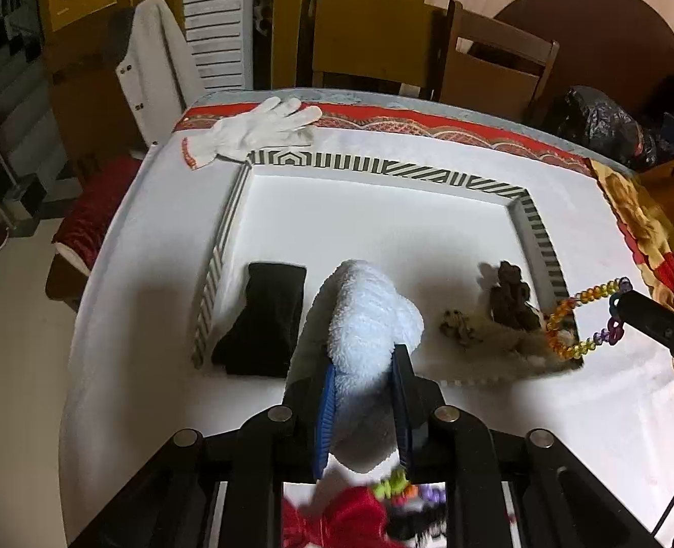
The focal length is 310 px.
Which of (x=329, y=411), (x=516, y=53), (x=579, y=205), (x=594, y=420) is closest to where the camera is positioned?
(x=329, y=411)

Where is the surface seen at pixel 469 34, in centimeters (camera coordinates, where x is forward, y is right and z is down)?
(60.2, 33.8, -65.0)

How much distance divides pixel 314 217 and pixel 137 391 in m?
0.23

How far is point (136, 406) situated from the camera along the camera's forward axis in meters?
0.20

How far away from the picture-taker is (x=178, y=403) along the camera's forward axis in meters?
0.21

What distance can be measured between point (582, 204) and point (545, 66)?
62.6 centimetres

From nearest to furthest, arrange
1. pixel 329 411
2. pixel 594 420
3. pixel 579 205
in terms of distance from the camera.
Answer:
pixel 329 411, pixel 594 420, pixel 579 205

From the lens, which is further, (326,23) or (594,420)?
(326,23)

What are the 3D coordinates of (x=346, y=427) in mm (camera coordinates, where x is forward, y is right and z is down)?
(104, 3, 56)

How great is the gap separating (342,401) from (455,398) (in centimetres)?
16.9

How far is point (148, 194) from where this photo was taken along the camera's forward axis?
0.31 m

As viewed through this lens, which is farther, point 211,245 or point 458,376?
point 211,245

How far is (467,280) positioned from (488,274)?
29mm

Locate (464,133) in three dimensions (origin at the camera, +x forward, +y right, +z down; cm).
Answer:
(43.8, 20.2, -22.8)

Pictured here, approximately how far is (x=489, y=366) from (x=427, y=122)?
377mm

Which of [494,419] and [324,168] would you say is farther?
[324,168]

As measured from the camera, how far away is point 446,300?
27.6 cm

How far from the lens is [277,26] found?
0.69 m

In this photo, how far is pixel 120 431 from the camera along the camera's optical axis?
0.19 metres

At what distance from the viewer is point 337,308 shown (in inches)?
4.51

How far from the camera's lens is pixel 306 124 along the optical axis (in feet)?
1.29

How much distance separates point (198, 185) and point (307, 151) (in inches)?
5.21

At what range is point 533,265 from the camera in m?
0.30
